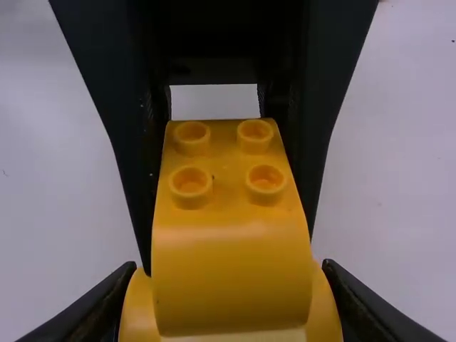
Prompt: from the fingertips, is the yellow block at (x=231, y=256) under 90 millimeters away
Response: yes

